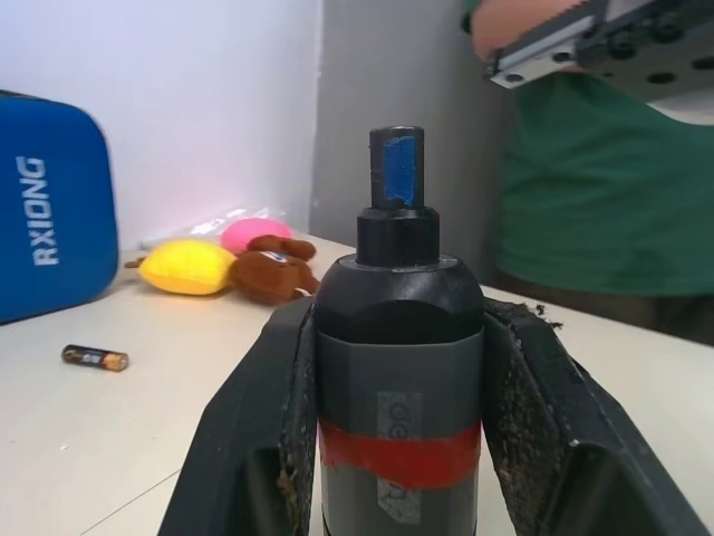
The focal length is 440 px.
How far into the scene is the small battery at pixel (95, 357), counting from the camera (mm)? Answer: 343 mm
The point at (404, 431) — depth (mm)? Answer: 76 mm
What is the Euclidean distance between the small battery at pixel (95, 357) and the point at (582, 484) (mm)? Answer: 374 mm
